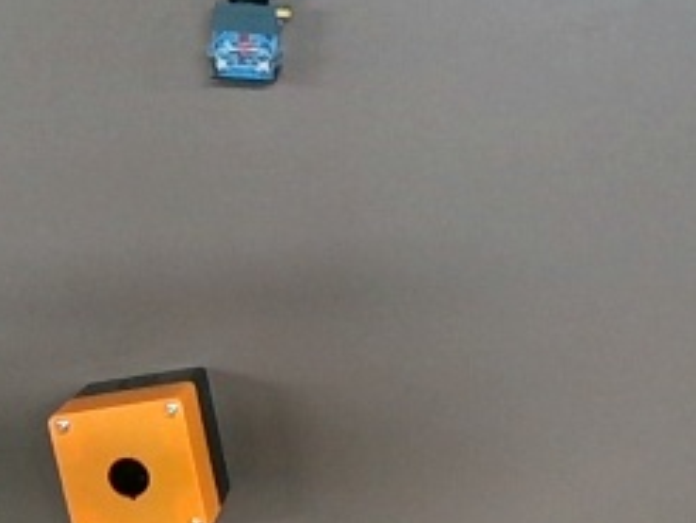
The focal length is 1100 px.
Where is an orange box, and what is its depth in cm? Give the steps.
Pixel: (140, 456)
Edge pixels: (61, 478), (219, 447)
Size in the image = sqrt((219 - 61)^2 + (478 - 447)^2) = 161 px
Real size: about 8.3 cm
Depth = focal length * real size / size in the image = 1100 * 8.3 / 161 = 56.7 cm
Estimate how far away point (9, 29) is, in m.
0.593
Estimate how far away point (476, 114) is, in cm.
59.6
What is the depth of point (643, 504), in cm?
63.6
